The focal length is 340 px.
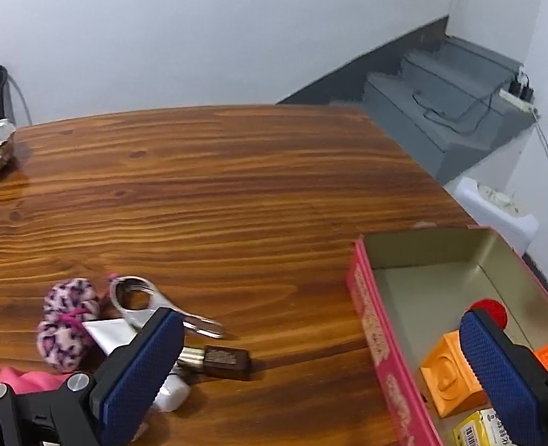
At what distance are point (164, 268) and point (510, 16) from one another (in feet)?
5.820

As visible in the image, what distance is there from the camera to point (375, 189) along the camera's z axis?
1.544 feet

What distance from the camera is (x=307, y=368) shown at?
25.3 cm

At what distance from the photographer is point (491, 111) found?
1.083 meters

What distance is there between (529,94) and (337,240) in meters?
1.284

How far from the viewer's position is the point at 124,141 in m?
0.543

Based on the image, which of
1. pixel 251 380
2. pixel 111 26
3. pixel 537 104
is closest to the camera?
pixel 251 380

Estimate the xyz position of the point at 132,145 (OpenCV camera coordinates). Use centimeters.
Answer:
(-24.8, -12.9, 53.2)

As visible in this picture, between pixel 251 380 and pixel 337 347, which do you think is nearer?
pixel 251 380

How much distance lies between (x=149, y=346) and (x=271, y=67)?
184.6 cm

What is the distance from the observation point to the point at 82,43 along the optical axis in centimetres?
144.0

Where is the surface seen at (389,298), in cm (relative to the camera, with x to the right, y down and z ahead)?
(11.2, 7.5, 31.0)

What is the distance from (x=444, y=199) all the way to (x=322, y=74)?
1526mm

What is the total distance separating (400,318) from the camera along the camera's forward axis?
0.291 meters

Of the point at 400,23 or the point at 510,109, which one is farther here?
the point at 400,23

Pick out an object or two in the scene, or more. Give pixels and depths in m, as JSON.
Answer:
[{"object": "pink-walled tin", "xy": [373, 347], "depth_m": 0.256}, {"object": "white tube", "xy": [110, 334], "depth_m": 0.236}, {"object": "brown lipstick", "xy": [224, 361], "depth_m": 0.235}, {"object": "leopard scrunchie", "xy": [63, 325], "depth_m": 0.223}, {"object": "metal opener", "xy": [136, 298], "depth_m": 0.297}, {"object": "wooden table", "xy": [235, 183], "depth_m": 0.458}]

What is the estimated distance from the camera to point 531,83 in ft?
3.303

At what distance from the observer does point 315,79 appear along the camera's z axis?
1781 mm
